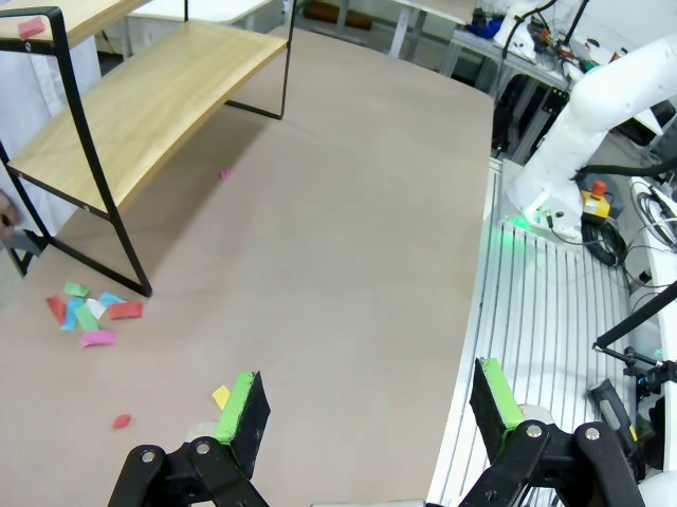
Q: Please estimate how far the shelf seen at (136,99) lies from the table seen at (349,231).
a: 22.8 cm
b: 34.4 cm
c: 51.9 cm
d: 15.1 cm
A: b
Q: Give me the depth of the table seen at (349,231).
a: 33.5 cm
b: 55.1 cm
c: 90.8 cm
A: b
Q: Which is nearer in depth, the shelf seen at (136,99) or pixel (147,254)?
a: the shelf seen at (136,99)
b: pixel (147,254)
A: a
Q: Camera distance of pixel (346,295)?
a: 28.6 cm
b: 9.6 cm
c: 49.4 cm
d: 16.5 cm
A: c
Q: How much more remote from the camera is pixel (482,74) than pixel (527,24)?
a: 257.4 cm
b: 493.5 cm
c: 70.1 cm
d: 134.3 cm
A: c
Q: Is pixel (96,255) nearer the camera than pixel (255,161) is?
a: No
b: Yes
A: b
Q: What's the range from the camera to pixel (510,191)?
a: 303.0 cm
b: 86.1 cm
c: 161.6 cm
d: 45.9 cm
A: b
